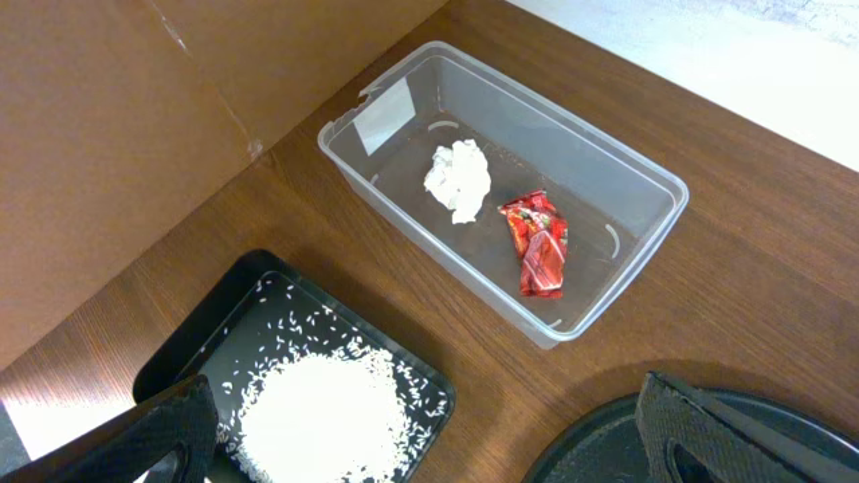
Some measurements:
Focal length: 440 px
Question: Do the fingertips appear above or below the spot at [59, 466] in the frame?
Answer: above

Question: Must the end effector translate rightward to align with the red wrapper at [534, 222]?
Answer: yes

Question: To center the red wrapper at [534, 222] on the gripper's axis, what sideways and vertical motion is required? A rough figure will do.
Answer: right 4 in, then down 4 in

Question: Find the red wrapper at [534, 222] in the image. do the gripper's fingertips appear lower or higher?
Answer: lower

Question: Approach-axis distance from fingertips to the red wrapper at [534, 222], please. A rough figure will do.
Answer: approx. 13 in

